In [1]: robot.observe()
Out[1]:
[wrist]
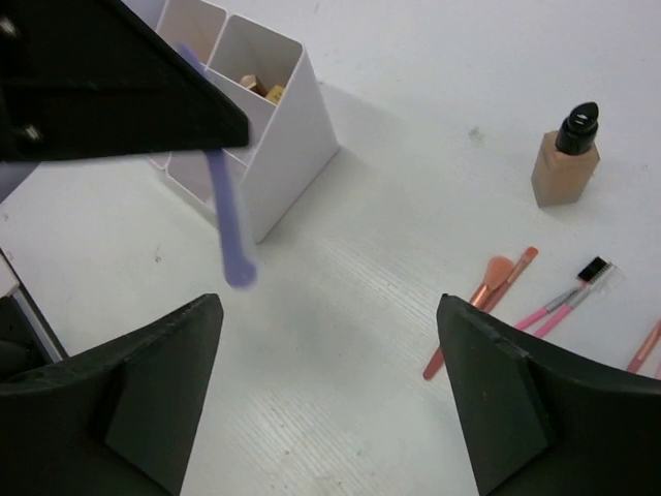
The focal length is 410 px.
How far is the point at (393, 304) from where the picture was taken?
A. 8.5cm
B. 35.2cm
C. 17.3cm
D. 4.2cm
B
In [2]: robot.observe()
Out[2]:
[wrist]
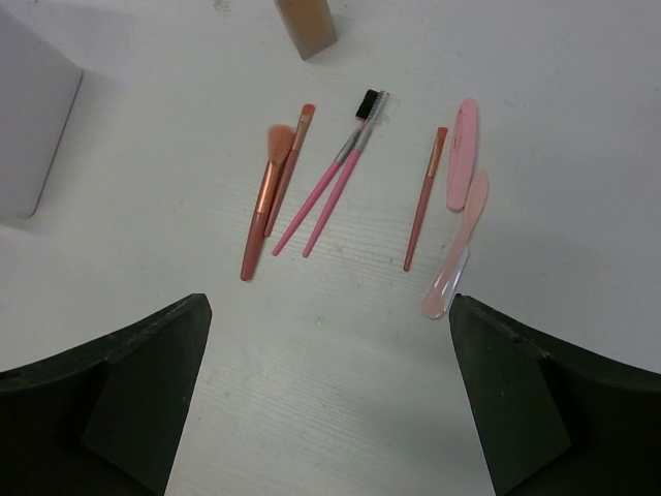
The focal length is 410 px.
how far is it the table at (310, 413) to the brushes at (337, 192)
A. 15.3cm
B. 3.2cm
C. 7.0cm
A
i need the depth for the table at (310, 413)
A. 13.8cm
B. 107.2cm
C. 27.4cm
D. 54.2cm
C
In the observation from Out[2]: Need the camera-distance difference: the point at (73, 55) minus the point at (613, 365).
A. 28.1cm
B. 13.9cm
A
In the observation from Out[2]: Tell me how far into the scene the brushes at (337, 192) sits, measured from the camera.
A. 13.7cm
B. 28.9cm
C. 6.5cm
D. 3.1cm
B
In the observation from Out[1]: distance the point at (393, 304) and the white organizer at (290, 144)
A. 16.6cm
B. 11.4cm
A
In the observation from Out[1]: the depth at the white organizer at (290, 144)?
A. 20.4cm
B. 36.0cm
B
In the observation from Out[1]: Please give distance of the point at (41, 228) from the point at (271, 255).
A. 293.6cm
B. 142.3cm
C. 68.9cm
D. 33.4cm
D
